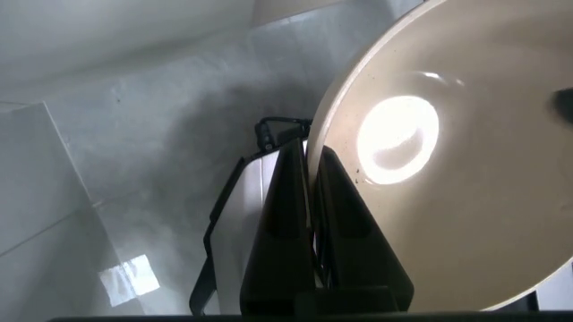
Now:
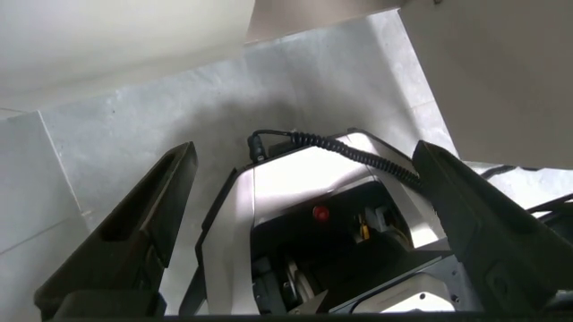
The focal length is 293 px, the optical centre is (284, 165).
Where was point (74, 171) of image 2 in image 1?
[83, 161]
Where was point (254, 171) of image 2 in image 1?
[262, 160]
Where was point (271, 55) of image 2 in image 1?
[279, 36]
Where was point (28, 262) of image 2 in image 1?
[40, 254]
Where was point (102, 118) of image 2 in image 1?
[107, 107]
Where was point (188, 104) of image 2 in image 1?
[194, 90]
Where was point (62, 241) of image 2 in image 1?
[73, 232]
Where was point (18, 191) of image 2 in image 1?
[26, 184]
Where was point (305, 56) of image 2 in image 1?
[315, 36]
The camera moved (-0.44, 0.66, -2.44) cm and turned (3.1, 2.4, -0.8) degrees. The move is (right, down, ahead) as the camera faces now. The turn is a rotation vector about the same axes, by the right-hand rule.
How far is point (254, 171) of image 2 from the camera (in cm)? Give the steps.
In image 1: (262, 160)
Lens distortion: small
Without the rotation = (262, 160) rotated by (-3.1, -2.4, 0.8) degrees = (250, 175)
Parallax in x = 250 − 254 = -4 px, too small to triangulate
Estimated depth ≈ 47.1 cm
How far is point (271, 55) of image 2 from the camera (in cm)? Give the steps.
In image 1: (279, 36)
Lens distortion: small
Without the rotation = (279, 36) rotated by (-3.1, -2.4, 0.8) degrees = (269, 54)
Parallax in x = 269 − 271 = -2 px, too small to triangulate
Estimated depth ≈ 68.3 cm
